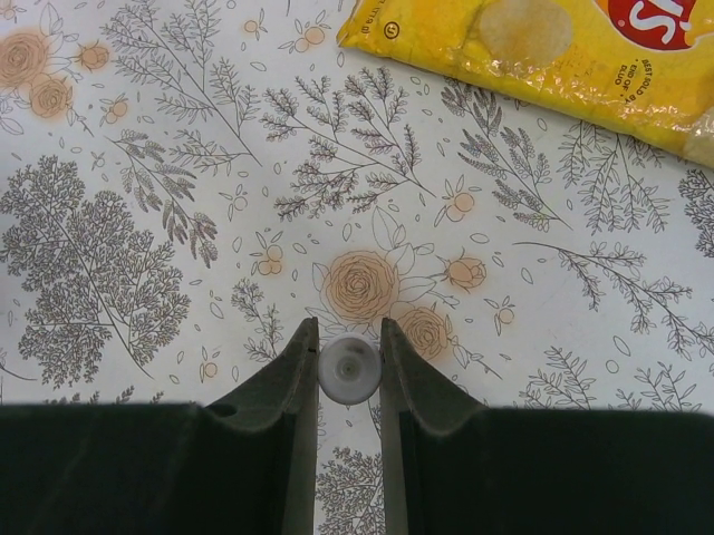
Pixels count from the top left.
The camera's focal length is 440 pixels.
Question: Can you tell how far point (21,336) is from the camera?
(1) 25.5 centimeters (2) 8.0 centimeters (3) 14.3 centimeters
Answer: 1

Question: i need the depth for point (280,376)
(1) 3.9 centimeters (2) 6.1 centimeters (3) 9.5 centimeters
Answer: 3

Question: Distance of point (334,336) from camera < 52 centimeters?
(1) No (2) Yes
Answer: 2

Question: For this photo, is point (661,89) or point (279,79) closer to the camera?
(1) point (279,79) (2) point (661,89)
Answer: 2

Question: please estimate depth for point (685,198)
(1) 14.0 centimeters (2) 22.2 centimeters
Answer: 2

